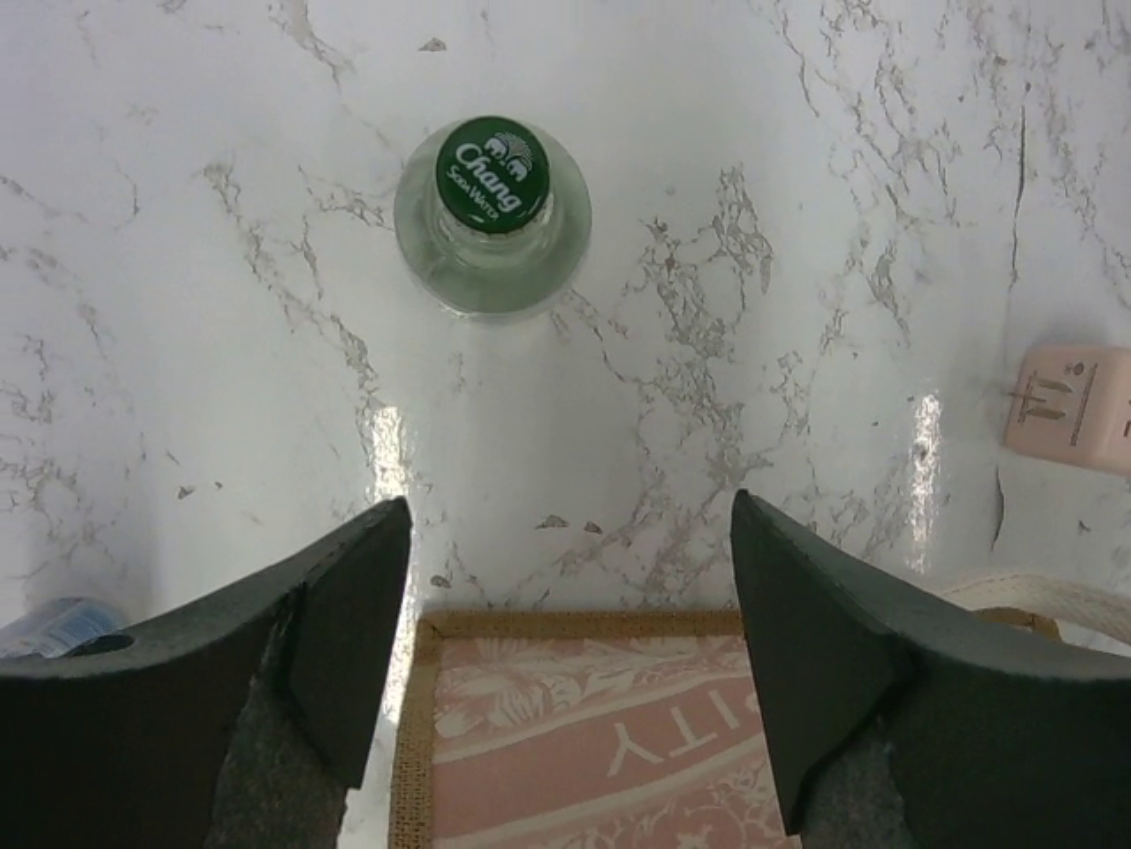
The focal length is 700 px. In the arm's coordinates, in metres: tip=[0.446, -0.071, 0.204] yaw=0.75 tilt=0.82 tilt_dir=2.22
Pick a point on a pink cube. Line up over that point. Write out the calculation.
Pink cube: pixel (1070, 416)
Going straight down, the gripper lands at: (530, 441)
Gap right in the picture ≈ 0.253 m
Gap up in the picture ≈ 0.012 m
Picture right, in the arm's axes = (cos(yaw), sin(yaw)) = (cos(0.75), sin(0.75)) = (0.732, 0.682)
Picture up, in the arm's axes = (-sin(yaw), cos(yaw)) = (-0.682, 0.732)
Move = gap right * picture right + gap up * picture up = 0.253 * (0.732, 0.682) + 0.012 * (-0.682, 0.732) = (0.177, 0.181) m
Goal = tip + move = (0.446, -0.071) + (0.177, 0.181) = (0.623, 0.110) m
Distance to move = sqrt(0.177^2 + 0.181^2) = 0.253 m
Already lined up (within 0.02 m)? 0.253 >= 0.02, so no
